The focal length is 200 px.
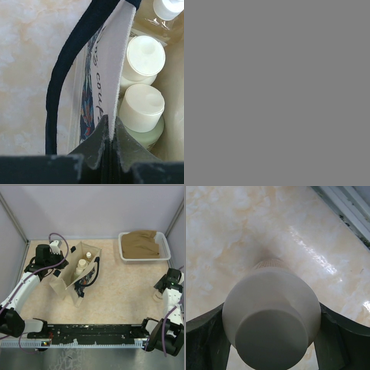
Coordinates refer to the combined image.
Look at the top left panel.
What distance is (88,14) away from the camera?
133 millimetres

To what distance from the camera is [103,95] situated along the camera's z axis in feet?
0.491

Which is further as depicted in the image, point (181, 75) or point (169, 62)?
point (169, 62)

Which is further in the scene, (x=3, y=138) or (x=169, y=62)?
(x=3, y=138)

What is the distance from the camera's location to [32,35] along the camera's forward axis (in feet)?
1.150

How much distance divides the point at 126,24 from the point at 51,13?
0.281 meters

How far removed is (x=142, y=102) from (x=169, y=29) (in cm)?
9.3

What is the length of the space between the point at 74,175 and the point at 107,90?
0.357 feet

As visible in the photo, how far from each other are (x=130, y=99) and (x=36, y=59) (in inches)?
7.70

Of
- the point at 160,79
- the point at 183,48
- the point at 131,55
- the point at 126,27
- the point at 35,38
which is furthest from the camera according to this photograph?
the point at 35,38

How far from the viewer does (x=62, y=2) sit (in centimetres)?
36.9

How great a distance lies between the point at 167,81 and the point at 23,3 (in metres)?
0.272

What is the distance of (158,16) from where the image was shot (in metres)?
0.216

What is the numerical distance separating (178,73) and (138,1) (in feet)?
0.489

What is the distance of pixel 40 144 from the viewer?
33.0 centimetres

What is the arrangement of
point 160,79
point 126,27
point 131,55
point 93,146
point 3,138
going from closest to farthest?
point 93,146
point 126,27
point 131,55
point 160,79
point 3,138

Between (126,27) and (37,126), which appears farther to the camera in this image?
(37,126)

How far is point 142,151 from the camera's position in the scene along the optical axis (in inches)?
3.27

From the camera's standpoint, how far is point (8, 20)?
1.136 feet

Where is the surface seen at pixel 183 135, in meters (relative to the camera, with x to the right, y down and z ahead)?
(0.099, 0.048, 0.210)

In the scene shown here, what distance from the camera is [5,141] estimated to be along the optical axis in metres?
0.321

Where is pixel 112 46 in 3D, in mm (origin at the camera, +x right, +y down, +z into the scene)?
(14, -29, 132)

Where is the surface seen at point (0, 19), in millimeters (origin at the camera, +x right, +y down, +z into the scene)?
(-147, -118, 344)
